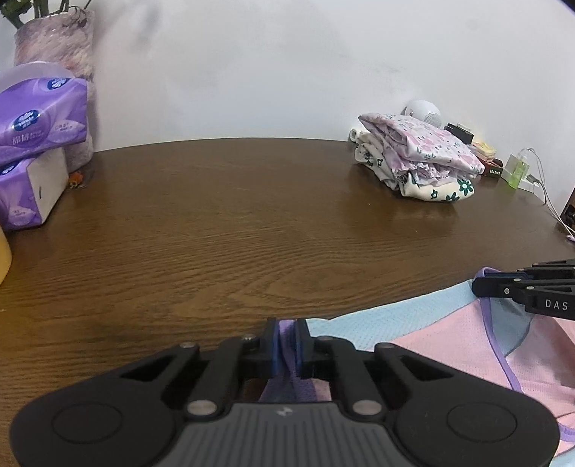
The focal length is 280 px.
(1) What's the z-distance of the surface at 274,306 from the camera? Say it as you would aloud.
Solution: nineteen centimetres
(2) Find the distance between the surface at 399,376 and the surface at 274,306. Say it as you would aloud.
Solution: thirteen centimetres
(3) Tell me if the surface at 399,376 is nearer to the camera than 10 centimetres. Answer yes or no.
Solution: yes
